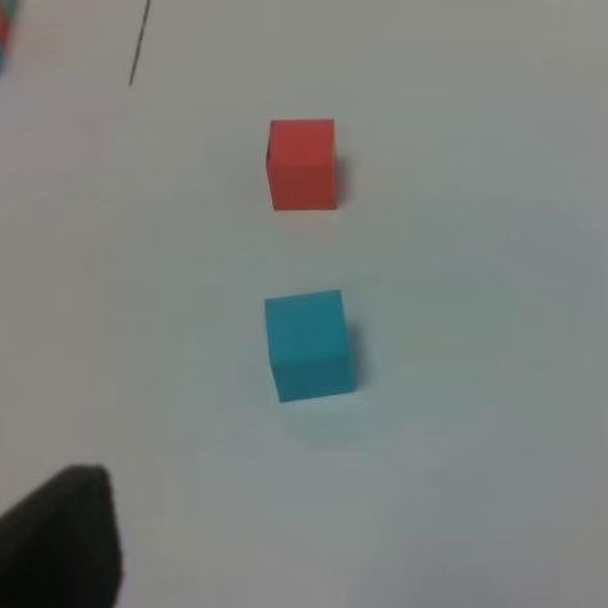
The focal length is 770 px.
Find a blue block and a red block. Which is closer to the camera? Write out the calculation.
Blue block: pixel (310, 346), depth: about 37.3 cm
Red block: pixel (302, 164), depth: about 45.4 cm
Depths: 37.3 < 45.4
Closer: blue block
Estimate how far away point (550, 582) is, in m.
0.340
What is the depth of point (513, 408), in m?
0.394
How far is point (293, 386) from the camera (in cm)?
38.8
